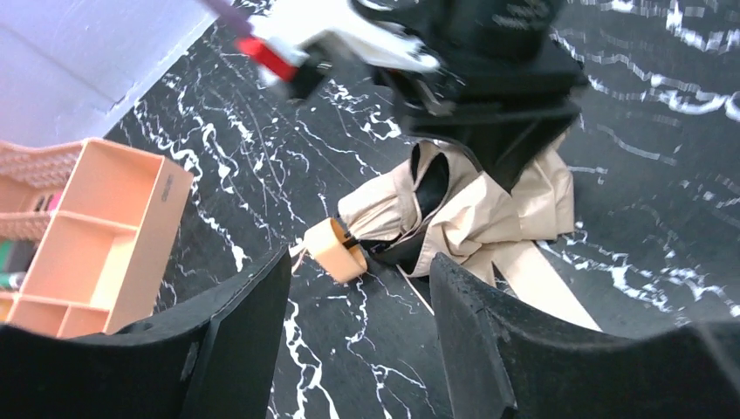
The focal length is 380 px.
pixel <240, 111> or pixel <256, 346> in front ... Pixel <256, 346>.
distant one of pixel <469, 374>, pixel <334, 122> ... Pixel <334, 122>.
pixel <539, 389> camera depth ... 61 millimetres.
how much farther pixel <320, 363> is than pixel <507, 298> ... 195 millimetres.
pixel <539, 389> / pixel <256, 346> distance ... 78 millimetres.
